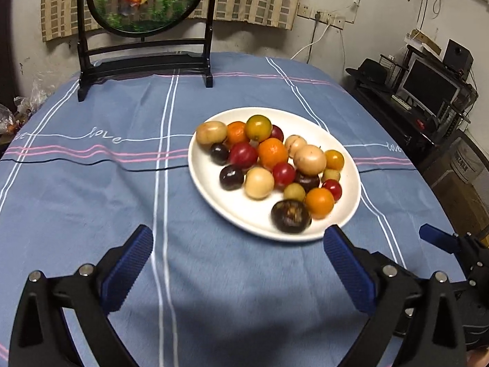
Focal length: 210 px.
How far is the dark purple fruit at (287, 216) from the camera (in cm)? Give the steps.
Physical size ≈ 4.7 cm
Endpoints: (270, 216), (311, 216)
Apparent size = 311 − 270 = 41 px
Distance = focal length × physical size / apparent size = 210 × 4.7 / 41 = 24.1 cm
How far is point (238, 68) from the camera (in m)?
0.58
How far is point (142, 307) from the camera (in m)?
0.16
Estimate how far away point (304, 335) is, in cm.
15.3
